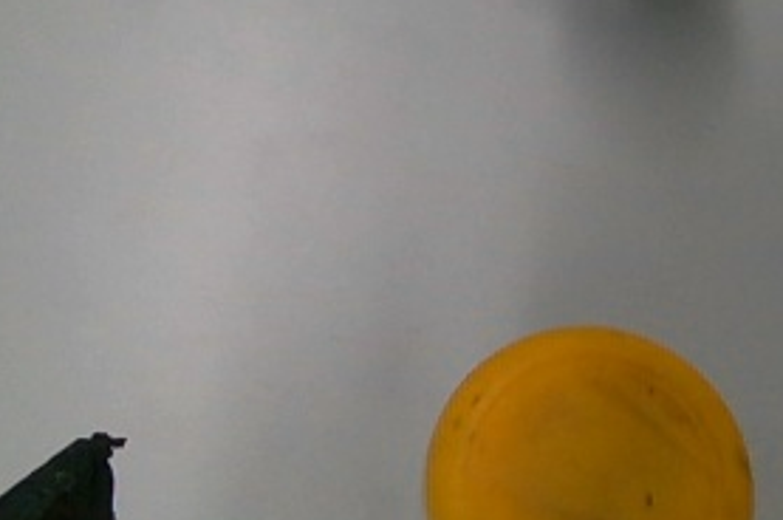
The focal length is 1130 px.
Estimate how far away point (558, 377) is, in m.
0.13
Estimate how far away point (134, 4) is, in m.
0.23
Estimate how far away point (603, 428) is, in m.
0.13
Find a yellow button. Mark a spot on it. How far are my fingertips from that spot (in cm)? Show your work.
Where the fingertips would meet: at (561, 478), depth ≈ 10.0 cm
Yellow button: at (589, 459), depth ≈ 12.6 cm
Forward = object depth − fingertip depth = 12.6 − 10.0 = 2.6 cm
Right of the fingertips ≈ 0.5 cm
Down from the fingertips ≈ 0.4 cm
Total distance = √(forward² + right² + down²) = √(2.6² + 0.5² + 0.4²) = 2.7 cm
